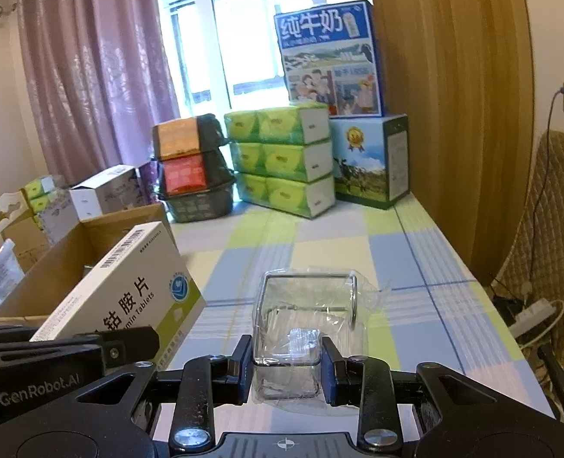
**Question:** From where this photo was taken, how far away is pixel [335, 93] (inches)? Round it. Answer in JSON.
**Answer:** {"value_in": 27}

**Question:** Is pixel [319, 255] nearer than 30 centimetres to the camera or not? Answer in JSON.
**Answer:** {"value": false}

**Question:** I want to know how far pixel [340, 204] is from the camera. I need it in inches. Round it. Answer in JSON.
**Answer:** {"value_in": 31}

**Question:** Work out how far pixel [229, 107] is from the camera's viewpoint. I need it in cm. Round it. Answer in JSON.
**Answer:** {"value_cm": 177}

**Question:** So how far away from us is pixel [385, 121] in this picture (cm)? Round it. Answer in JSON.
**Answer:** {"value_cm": 63}

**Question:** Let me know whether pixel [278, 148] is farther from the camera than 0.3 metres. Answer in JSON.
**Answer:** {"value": true}

